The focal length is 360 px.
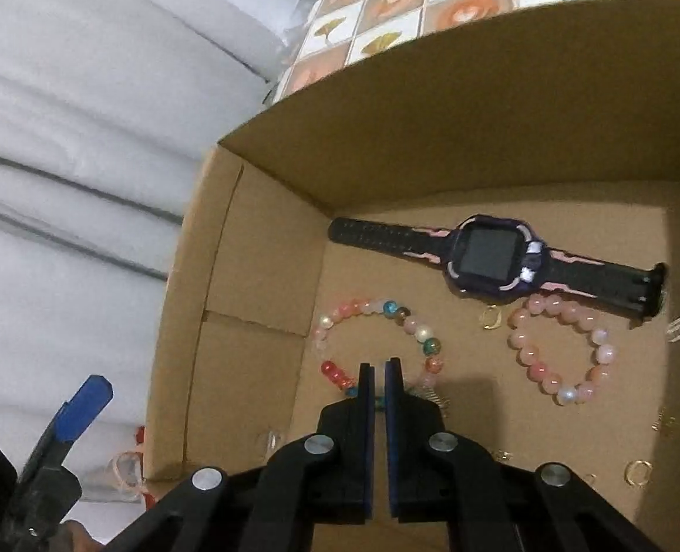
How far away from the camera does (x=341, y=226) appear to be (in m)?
0.270

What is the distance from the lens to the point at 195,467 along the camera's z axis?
0.635 ft

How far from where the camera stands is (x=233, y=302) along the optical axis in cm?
22.2

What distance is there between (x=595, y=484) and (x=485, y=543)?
0.406ft

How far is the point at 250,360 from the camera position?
23.1cm

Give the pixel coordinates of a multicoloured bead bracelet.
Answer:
[427,346]

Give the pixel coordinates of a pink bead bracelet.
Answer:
(531, 361)

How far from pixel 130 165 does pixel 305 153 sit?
1.249 meters

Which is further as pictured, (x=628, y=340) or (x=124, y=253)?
(x=124, y=253)

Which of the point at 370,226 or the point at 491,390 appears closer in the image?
the point at 491,390

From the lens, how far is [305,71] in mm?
400

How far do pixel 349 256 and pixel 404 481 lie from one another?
0.202 meters

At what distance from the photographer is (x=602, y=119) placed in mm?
109

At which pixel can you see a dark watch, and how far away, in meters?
(490, 256), 0.171 meters

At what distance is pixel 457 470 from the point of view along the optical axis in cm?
6.6

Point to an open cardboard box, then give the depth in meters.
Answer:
(497, 132), 0.145 meters

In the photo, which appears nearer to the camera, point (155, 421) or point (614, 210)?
point (614, 210)

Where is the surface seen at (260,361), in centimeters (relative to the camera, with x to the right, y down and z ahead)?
(-5.5, 5.7, 23.7)

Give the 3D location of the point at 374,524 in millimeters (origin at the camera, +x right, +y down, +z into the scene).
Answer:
(17, 150, 180)

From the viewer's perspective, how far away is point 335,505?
0.064 meters
